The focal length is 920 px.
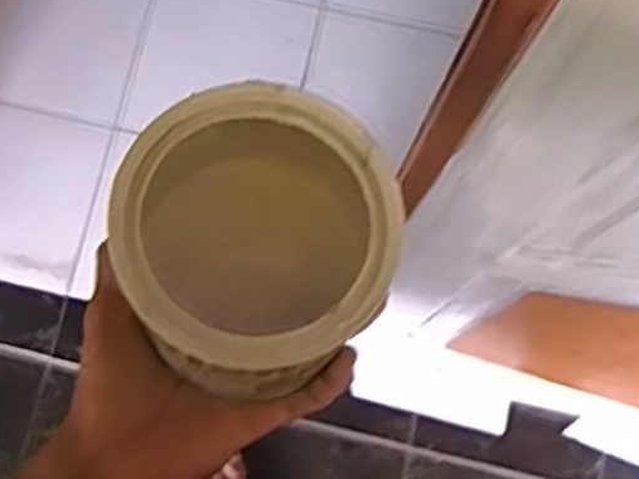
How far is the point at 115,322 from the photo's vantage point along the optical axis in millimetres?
418

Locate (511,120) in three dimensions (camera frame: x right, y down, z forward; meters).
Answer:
(0.105, -0.066, 0.517)

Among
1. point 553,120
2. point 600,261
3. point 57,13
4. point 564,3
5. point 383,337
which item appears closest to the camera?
point 564,3

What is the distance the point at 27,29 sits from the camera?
1.608 meters

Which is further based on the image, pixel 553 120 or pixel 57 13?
pixel 57 13

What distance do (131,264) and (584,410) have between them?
1305 mm

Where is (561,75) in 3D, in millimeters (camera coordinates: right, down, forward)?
(115, -79, 451)

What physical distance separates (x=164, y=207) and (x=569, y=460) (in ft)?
3.984

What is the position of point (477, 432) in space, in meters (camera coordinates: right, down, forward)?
(0.249, 0.308, 1.490)

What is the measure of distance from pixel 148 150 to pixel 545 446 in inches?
50.32

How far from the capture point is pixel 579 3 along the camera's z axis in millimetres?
388

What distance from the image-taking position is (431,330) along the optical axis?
141.5 centimetres

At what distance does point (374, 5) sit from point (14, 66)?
64.3 centimetres

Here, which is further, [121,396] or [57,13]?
[57,13]

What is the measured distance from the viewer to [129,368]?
0.414m

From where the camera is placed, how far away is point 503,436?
1.488 metres

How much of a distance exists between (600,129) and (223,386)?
24.2 centimetres

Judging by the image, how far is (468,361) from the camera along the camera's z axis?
1507 mm

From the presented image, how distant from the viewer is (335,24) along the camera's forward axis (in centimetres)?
162.4

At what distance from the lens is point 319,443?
1487mm

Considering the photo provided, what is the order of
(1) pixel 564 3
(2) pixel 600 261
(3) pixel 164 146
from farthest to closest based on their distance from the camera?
(2) pixel 600 261 > (1) pixel 564 3 > (3) pixel 164 146

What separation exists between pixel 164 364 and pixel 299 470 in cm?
110.4

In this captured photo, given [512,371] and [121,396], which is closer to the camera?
[121,396]
